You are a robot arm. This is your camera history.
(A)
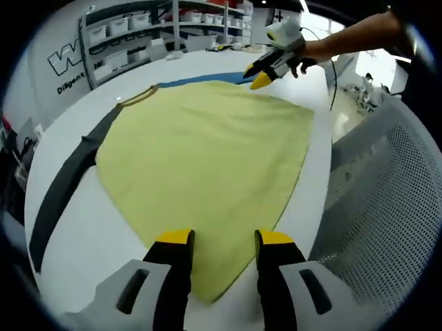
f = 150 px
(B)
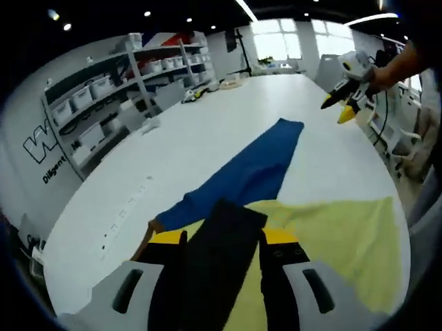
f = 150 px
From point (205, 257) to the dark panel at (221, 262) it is 2.4cm.
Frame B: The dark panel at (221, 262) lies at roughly 16.2cm from the camera.
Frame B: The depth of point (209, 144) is 41.9cm.
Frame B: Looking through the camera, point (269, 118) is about 46.2cm away.
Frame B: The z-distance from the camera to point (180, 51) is 281.4cm.
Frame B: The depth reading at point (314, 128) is 35.4cm.
